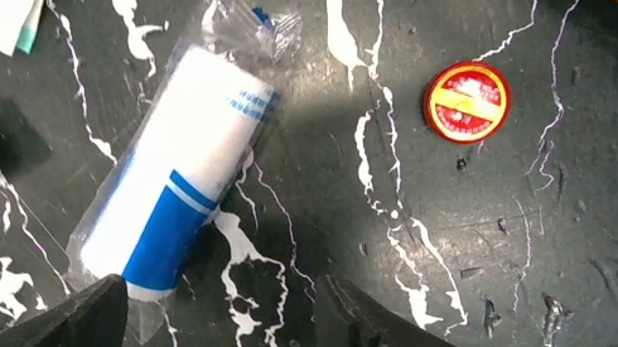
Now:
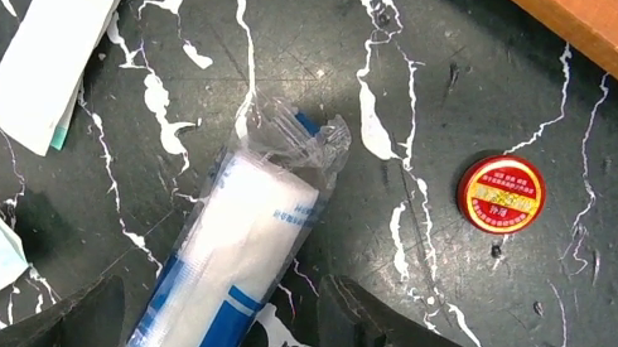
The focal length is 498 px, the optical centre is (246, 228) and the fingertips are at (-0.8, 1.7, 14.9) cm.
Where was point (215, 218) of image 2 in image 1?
[165, 107]
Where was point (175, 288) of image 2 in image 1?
[123, 174]
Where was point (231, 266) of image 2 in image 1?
[178, 156]
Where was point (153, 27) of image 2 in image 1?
out of view
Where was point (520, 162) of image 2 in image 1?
[486, 68]
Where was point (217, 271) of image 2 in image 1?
[163, 160]
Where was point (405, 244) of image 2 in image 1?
[369, 155]
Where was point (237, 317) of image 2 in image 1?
[183, 208]
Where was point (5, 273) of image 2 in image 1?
out of view
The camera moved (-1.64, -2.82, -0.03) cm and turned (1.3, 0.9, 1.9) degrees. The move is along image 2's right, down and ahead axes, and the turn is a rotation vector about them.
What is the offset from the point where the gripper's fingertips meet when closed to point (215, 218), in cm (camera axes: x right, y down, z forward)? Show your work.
In image 1: (165, 107)
Lens distortion: small
Without the rotation = (165, 107) rotated by (-1.3, -0.9, -1.9) degrees = (154, 121)
Parallax in y = 121 - 218 = -97 px
Pixels from centre = 121 - 228 = -107 px
Depth = (focal length * move down - pixels from centre * move ahead) / parallax = (498 * (-2.82) - (-107) * (-0.03)) / (-97) = (-1404.36 - 3.21) / (-97) = -1407.57 / (-97) = 14.5 cm
Right of the camera = (x - centre x) * depth / focal length = (215 - 246) * 14.5 / 498 = -0.9 cm
Down from the camera = (y - centre y) * depth / focal length = (218 - 228) * 14.5 / 498 = -0.3 cm
Offset = (right, down, depth) - fingertips = (-0.9, -0.3, 14.5) - (-0.8, 1.7, 14.9) = (-0.1, -2.0, -0.4) cm
Between the fingers? maybe
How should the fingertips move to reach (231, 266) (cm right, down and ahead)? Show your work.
In image 1: (178, 156)
Lens distortion: small
Without the rotation = (178, 156) rotated by (-1.3, -0.9, -1.9) degrees = (168, 170)
Parallax in y = 170 - 266 = -96 px
Pixels from centre = 170 - 228 = -58 px
Depth = (focal length * move down - pixels from centre * move ahead) / parallax = (498 * (-2.82) - (-58) * (-0.03)) / (-96) = (-1404.36 - 1.74) / (-96) = -1406.1 / (-96) = 14.6 cm
Right of the camera = (x - centre x) * depth / focal length = (231 - 246) * 14.6 / 498 = -0.4 cm
Down from the camera = (y - centre y) * depth / focal length = (266 - 228) * 14.6 / 498 = 1.1 cm
Offset = (right, down, depth) - fingertips = (-0.4, 1.1, 14.6) - (-0.8, 1.7, 14.9) = (0.4, -0.6, -0.3) cm
Between the fingers? yes
